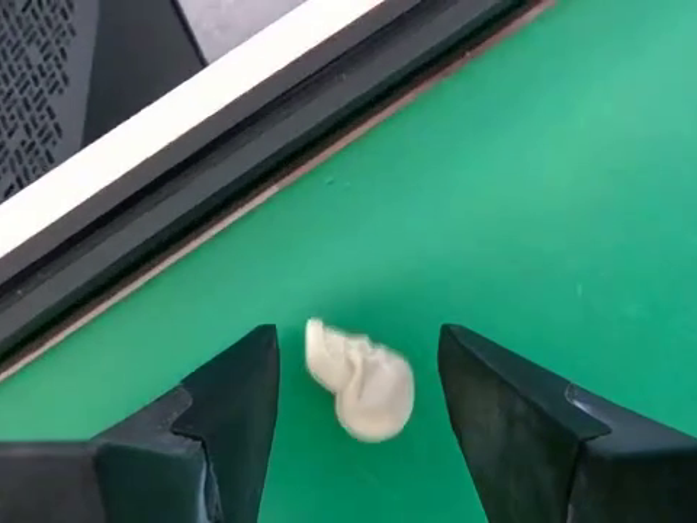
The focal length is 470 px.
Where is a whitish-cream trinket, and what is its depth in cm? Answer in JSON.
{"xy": [357, 381], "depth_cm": 11.8}
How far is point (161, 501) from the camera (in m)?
0.047
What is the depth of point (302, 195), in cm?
13.6
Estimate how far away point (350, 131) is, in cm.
13.9
